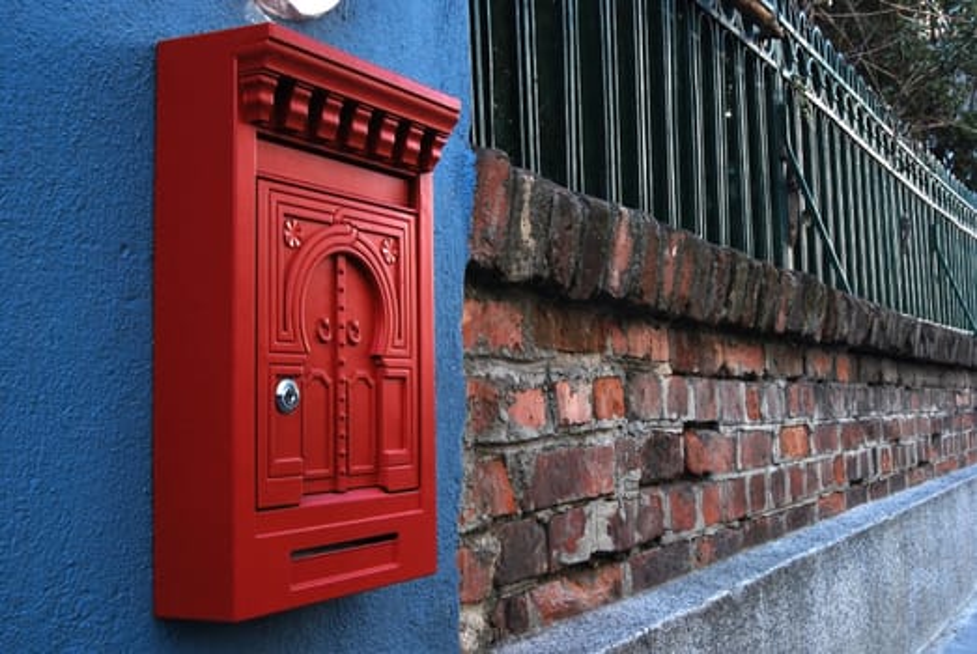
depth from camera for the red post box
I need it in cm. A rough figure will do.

135

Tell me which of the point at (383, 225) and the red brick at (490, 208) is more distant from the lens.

red brick at (490, 208)

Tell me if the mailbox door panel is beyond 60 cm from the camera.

yes

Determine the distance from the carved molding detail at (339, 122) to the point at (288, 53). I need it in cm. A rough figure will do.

9

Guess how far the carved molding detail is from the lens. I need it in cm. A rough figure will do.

138

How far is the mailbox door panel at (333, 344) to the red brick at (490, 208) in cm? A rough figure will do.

45

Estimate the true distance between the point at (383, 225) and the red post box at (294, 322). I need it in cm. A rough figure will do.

14

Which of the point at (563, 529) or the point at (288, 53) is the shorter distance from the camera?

point at (288, 53)

